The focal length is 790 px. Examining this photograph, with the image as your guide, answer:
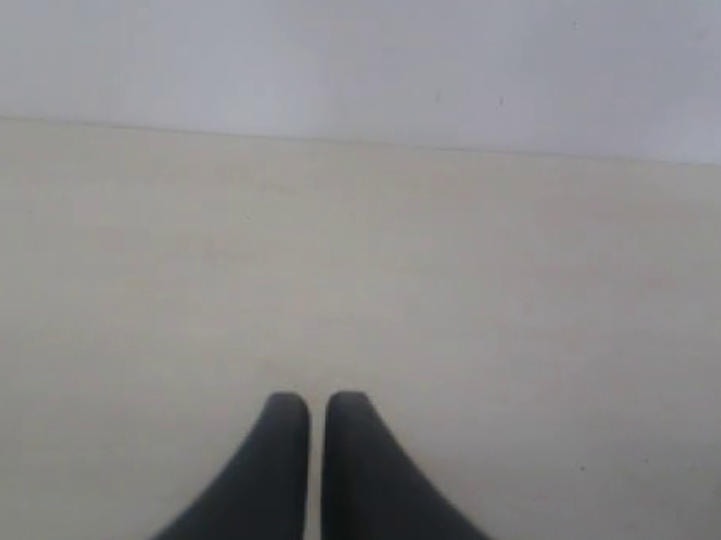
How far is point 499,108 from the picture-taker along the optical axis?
667 mm

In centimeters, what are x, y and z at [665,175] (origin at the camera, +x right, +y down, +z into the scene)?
(25.2, -7.8, 66.9)

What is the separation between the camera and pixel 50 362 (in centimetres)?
39.9

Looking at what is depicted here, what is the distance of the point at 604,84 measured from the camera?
0.656m

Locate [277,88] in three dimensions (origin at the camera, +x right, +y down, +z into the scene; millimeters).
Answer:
(-69, -151, 657)

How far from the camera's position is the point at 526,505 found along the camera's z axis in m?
0.341

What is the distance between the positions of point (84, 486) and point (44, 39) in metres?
0.438

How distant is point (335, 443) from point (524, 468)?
28.0 cm

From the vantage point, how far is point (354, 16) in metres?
0.625

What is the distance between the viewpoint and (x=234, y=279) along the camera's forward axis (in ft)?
1.577

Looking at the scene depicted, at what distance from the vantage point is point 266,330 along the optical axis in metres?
0.437

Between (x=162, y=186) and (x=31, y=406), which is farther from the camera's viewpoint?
(x=162, y=186)

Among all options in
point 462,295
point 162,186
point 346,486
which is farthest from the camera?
point 162,186

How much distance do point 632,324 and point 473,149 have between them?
26.3 cm

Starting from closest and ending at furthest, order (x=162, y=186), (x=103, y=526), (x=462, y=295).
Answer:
(x=103, y=526) < (x=462, y=295) < (x=162, y=186)

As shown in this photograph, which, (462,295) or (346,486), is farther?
(462,295)

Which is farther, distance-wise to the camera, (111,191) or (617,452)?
(111,191)

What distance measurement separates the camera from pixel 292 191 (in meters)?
0.597

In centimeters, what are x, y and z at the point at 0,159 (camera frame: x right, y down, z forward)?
(-28.3, -8.7, 61.3)

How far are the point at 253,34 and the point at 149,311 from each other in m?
0.287

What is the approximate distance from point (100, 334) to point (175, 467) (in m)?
0.112

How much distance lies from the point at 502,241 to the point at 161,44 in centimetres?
32.0

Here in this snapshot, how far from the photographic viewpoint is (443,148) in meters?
0.688
